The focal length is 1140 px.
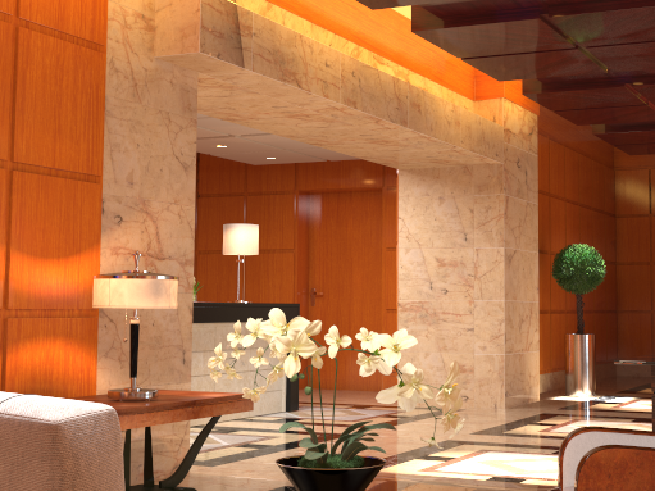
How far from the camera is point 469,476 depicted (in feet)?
24.9

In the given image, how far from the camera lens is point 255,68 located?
7.92m

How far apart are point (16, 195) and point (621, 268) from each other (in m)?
14.3

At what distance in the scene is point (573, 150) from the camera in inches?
660

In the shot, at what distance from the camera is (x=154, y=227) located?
7446mm

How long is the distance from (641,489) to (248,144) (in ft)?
29.8

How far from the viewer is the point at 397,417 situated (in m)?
11.6

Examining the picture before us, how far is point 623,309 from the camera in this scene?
18.9 m

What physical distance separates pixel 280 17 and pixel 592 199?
9.89 m

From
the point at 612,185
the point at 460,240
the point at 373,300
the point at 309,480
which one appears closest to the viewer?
the point at 309,480

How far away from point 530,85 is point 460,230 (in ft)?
7.12

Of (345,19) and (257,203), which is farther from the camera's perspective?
(257,203)

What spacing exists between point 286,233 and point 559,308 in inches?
156

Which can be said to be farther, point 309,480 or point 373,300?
point 373,300

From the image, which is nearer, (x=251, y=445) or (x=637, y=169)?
(x=251, y=445)

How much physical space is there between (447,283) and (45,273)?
7174mm

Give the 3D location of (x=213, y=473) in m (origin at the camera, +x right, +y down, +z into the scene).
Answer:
(-0.76, 1.52, 7.69)

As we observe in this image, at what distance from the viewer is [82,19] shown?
6.75 m

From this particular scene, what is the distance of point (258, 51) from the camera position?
795 cm

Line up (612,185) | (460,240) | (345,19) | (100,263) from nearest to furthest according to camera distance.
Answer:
(100,263) → (345,19) → (460,240) → (612,185)

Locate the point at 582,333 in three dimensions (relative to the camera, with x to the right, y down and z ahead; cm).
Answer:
(329, 114, 1458)

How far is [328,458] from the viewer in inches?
135

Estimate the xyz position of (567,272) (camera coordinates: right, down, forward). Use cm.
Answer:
(306, 34, 1442)
